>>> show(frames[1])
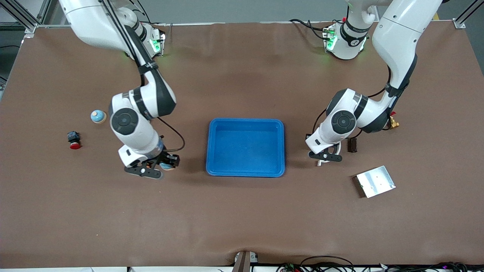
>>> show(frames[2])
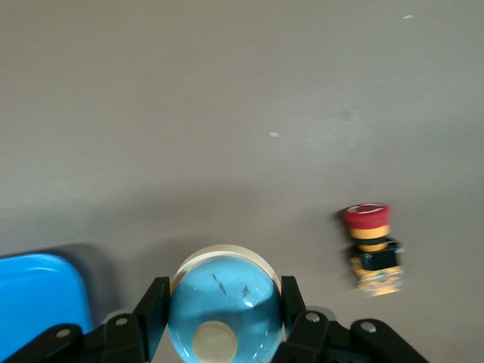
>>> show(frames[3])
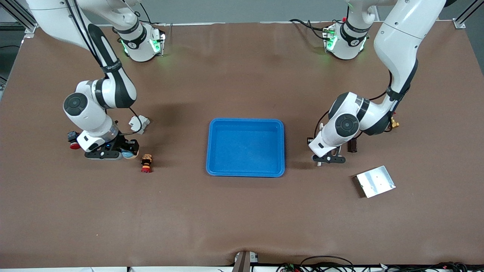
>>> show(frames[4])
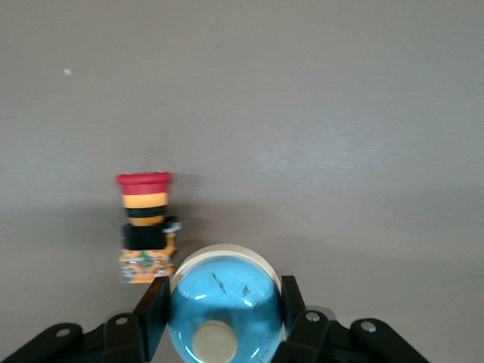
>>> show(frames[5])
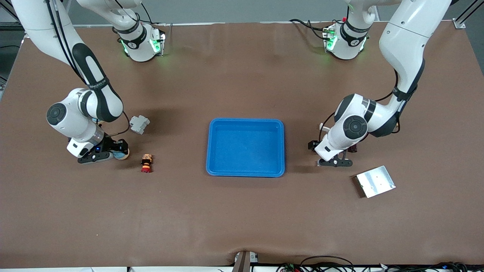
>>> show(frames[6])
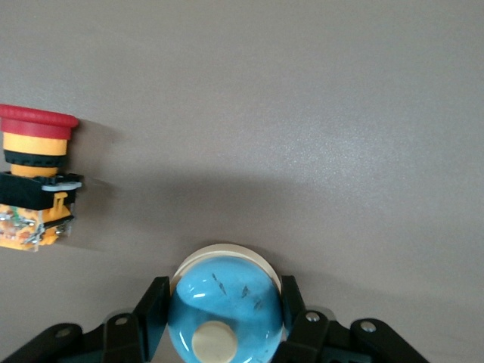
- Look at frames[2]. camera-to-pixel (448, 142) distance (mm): 280
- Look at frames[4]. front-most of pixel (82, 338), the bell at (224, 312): pixel (82, 338)
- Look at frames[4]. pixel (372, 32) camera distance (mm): 230
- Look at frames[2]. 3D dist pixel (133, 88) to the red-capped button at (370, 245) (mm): 265
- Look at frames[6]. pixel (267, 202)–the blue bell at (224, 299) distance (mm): 63
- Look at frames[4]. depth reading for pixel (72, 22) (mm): 231
